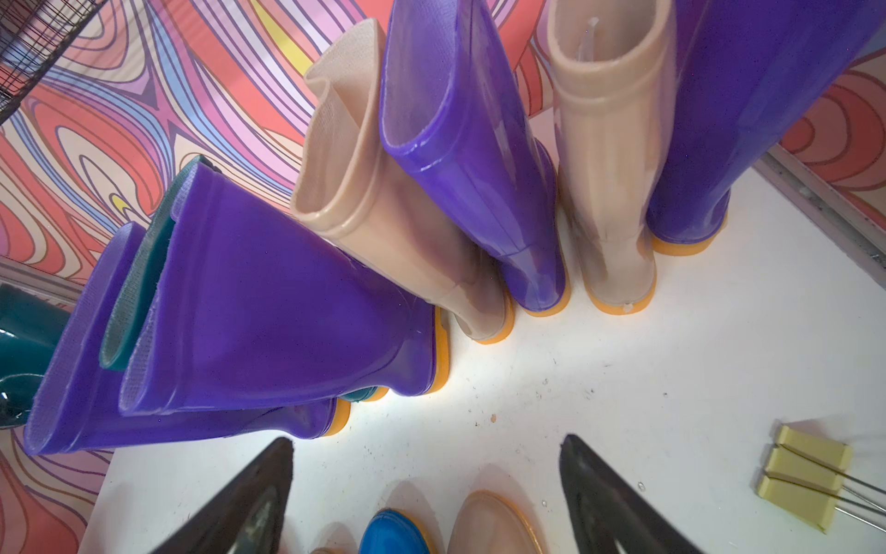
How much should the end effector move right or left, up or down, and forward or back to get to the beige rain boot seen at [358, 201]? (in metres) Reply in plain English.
Roughly 0.033 meters left, 0.053 meters up and 0.077 meters forward.
